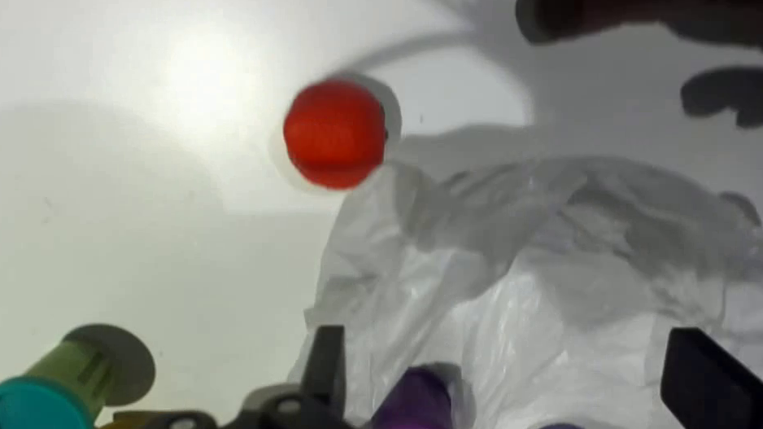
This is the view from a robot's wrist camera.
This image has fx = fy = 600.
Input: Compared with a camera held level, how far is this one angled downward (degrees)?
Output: 72°
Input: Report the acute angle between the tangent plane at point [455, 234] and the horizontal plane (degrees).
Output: 25°
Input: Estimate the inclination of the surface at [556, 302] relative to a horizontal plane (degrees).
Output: 4°
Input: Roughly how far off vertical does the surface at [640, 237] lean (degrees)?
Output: 39°
